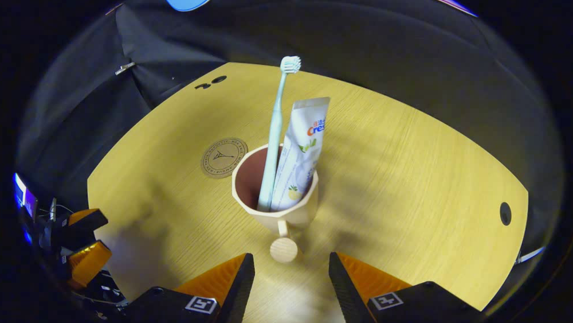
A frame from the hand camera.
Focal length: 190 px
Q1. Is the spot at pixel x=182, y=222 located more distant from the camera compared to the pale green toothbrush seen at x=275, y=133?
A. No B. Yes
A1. B

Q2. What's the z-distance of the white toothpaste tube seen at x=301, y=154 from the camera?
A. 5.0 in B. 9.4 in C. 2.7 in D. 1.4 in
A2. A

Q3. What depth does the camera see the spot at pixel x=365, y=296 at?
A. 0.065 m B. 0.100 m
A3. A

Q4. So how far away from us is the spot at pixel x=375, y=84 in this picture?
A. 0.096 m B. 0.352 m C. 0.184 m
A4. B

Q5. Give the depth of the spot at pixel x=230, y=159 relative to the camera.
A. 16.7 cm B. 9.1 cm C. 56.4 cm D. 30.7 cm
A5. D

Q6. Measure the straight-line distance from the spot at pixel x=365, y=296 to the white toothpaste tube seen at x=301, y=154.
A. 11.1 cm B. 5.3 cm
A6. A

